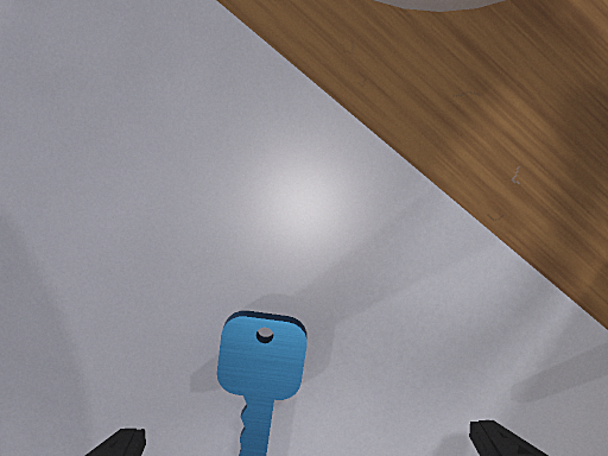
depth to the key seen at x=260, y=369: 5.2 in
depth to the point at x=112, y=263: 5.1 in
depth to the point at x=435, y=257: 5.1 in
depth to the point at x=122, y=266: 5.1 in
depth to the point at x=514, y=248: 5.1 in
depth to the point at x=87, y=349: 5.3 in
